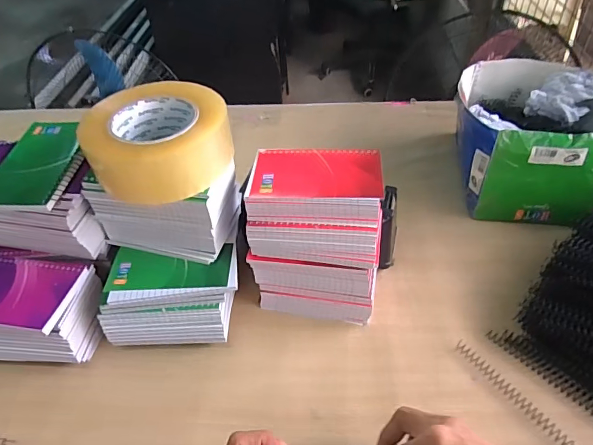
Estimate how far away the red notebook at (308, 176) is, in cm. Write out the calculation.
Opposite edges: (252, 173), (382, 173)
Real size ≈ 13.0 cm
Size in the image = 382 - 252 = 130 px
Focal length ≈ 430 px
Distance from the camera = focal length * real size / size in the image = 430 * 13.0 / 130 = 43.0 cm
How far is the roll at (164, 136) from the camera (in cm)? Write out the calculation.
Opposite edges: (77, 139), (233, 139)
Real size ≈ 14.7 cm
Size in the image = 233 - 77 = 156 px
Distance from the camera = focal length * real size / size in the image = 430 * 14.7 / 156 = 40.5 cm
